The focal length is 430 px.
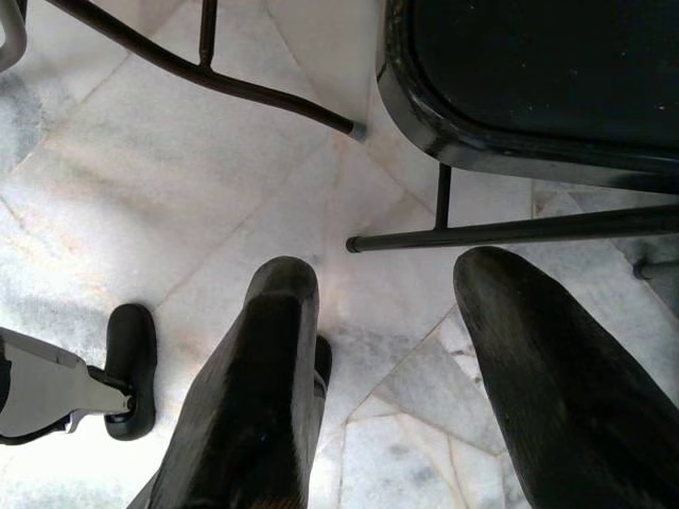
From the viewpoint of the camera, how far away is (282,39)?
67.2cm

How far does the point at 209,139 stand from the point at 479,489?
664 mm

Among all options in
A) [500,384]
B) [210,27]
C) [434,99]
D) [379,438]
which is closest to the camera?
[500,384]

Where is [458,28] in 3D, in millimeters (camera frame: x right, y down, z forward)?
(64, -118, 227)

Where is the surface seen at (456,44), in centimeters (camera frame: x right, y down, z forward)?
(6.2, -11.0, 22.7)

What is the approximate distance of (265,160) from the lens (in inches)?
26.02

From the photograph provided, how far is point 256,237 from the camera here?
65.5 cm

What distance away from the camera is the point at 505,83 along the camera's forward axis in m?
0.225

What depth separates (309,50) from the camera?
2.199 ft

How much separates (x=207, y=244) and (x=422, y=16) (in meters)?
0.505

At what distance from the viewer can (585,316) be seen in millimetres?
71

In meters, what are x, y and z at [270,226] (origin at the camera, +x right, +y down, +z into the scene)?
(-0.105, -0.037, 0.656)

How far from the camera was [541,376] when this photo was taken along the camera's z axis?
0.066 metres

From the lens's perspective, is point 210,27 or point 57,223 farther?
point 57,223

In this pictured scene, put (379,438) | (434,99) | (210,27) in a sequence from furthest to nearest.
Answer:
(379,438), (210,27), (434,99)

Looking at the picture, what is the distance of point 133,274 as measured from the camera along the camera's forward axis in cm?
65.3

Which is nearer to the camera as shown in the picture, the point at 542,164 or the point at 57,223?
the point at 542,164

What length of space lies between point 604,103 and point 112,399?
1.883 ft

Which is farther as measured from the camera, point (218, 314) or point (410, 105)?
point (218, 314)

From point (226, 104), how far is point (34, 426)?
48.6 centimetres

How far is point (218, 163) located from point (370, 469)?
20.28 inches

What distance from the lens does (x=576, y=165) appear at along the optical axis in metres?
0.229

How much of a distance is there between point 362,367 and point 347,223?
0.218m
